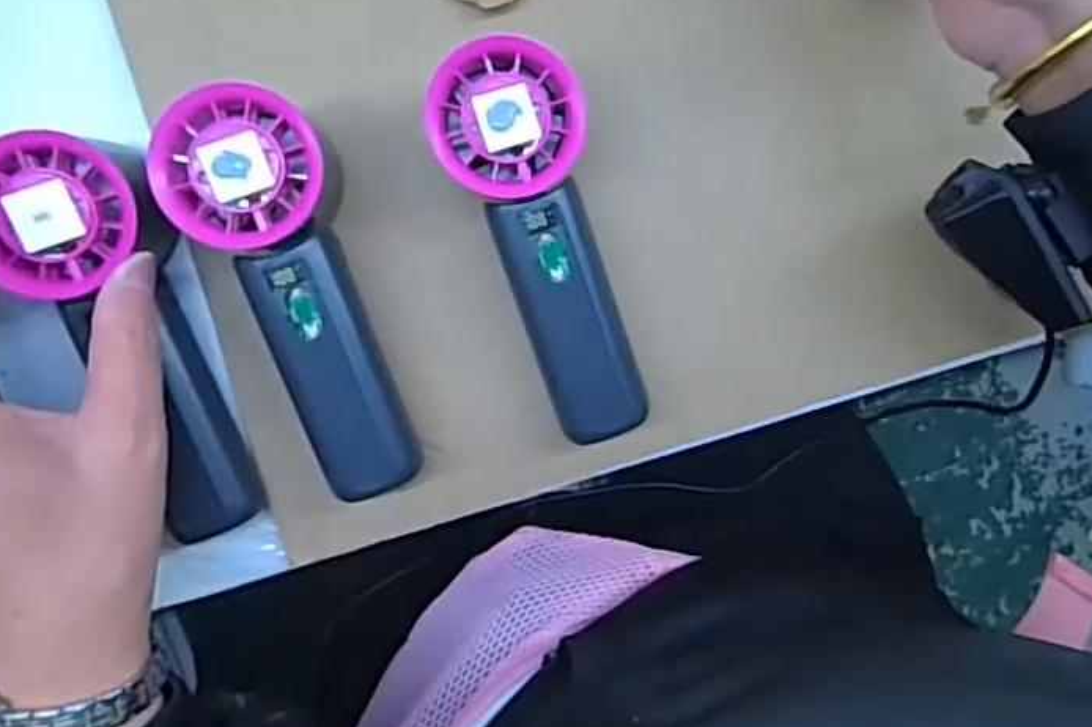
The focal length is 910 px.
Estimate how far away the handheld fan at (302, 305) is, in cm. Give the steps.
Endpoints: (183, 93), (419, 475)
Real size ≈ 17.1 cm
Size in pixels = √((419 − 183)² + (475 − 93)²) = 449 px
Distance from the camera = focal length × real size ÷ size in pixels = 910 × 17.1 ÷ 449 = 34.7 cm
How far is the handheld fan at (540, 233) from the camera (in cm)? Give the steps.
Endpoints: (467, 40), (644, 420)
Real size ≈ 16.5 cm
Size in pixels = √((644 − 467)² + (420 − 40)²) = 419 px
Distance from the camera = focal length × real size ÷ size in pixels = 910 × 16.5 ÷ 419 = 35.8 cm
